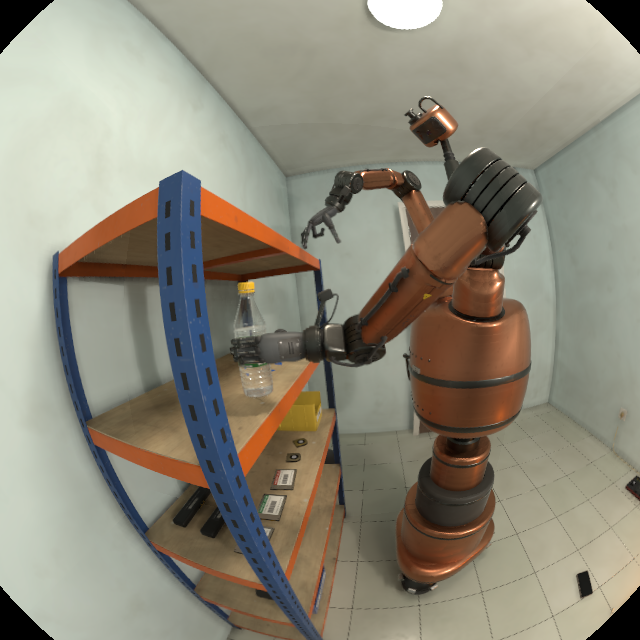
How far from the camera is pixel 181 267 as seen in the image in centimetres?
22.5

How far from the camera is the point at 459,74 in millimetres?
726

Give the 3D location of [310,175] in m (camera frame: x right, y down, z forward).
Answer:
(-0.087, -1.327, 2.040)

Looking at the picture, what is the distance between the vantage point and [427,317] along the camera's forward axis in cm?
61.5

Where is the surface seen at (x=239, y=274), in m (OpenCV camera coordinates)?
(-0.386, -0.218, 1.147)

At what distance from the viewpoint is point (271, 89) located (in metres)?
0.922

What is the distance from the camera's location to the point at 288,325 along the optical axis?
1.869m

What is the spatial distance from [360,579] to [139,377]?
1.313m

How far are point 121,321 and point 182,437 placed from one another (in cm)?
37.2

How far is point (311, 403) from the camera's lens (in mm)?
1095

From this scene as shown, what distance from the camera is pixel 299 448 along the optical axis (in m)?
0.840

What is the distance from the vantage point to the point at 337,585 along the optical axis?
2.342ft

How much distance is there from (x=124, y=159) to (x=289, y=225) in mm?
1731

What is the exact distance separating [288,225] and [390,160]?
1.103m

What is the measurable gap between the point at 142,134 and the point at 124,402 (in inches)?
30.83

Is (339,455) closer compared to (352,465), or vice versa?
(339,455)

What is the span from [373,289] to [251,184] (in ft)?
4.170

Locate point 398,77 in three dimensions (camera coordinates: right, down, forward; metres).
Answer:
(0.421, -1.301, 0.846)

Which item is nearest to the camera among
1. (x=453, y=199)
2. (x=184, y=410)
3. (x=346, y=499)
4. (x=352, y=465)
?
(x=453, y=199)

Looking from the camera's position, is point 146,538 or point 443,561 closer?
point 146,538

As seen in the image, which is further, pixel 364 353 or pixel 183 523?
pixel 183 523

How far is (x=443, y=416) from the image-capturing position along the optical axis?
1.888 ft

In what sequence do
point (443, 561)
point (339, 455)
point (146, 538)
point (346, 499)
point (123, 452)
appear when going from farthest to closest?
point (346, 499), point (339, 455), point (443, 561), point (146, 538), point (123, 452)
